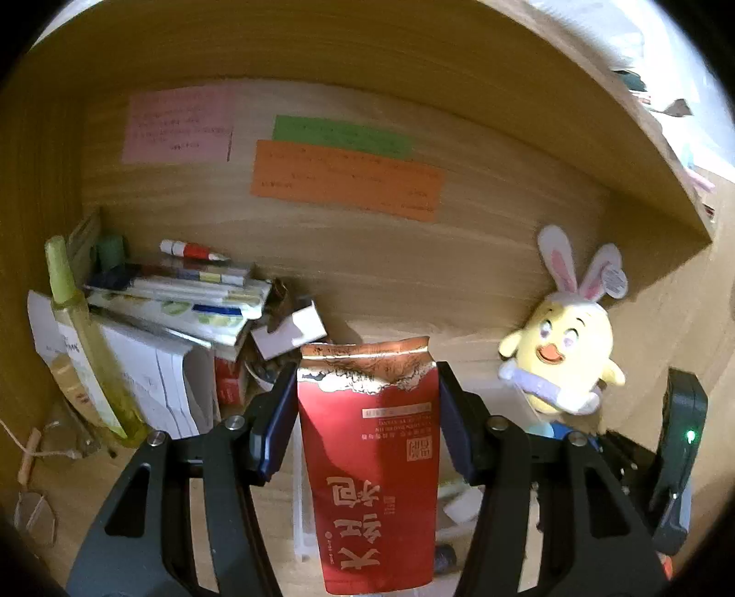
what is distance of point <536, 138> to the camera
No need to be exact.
Roughly 23 centimeters.
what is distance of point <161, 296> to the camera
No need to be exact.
Roughly 20 centimeters.
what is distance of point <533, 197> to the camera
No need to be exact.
Roughly 32 centimeters.
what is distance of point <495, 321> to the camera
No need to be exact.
Roughly 41 centimeters.
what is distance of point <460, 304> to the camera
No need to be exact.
Roughly 38 centimeters.
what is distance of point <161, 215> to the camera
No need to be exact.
Roughly 25 centimeters.
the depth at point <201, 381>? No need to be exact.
Roughly 21 centimeters.
